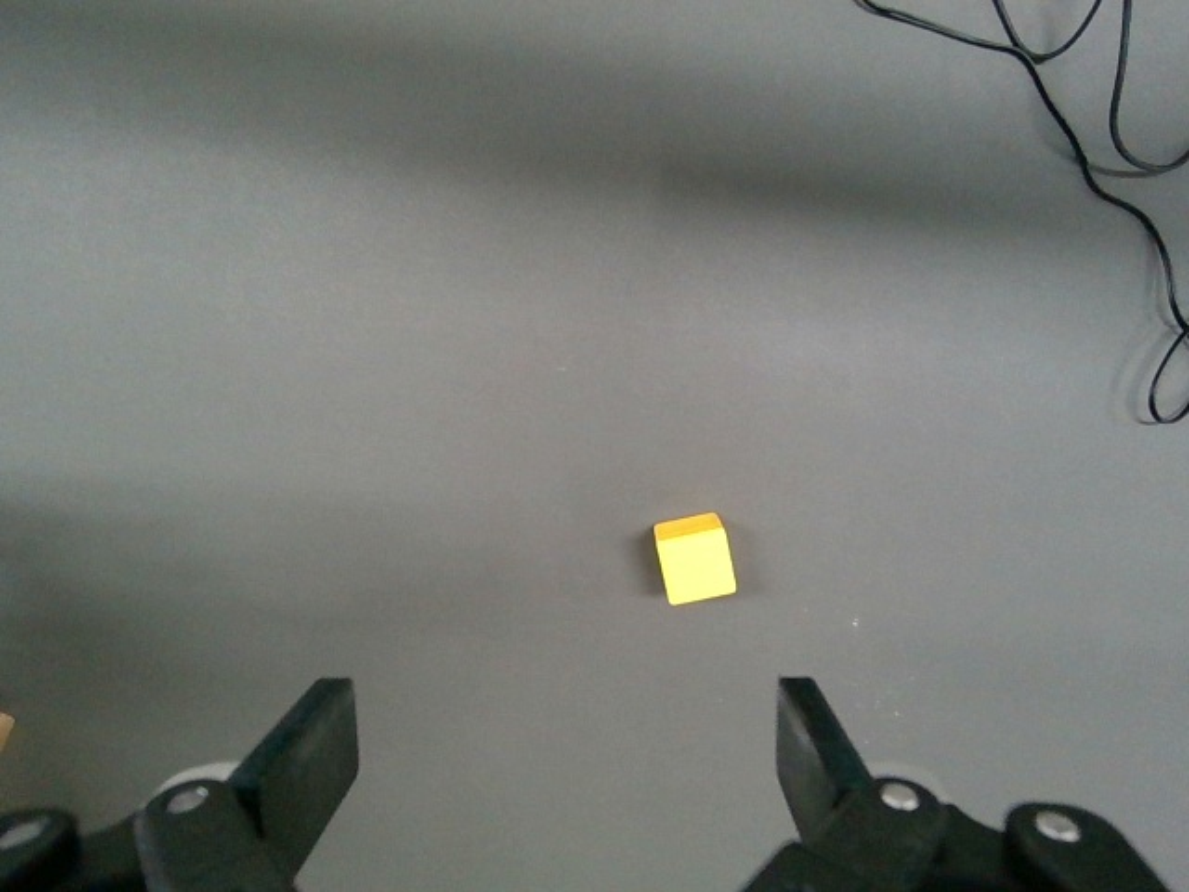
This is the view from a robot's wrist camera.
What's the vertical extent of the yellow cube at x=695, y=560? 2.0 inches.
